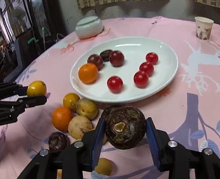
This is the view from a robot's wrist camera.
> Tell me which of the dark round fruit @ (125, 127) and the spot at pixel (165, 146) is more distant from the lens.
the dark round fruit @ (125, 127)
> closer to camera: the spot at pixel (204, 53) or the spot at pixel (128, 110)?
the spot at pixel (128, 110)
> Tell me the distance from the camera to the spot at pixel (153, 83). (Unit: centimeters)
23.6 centimetres
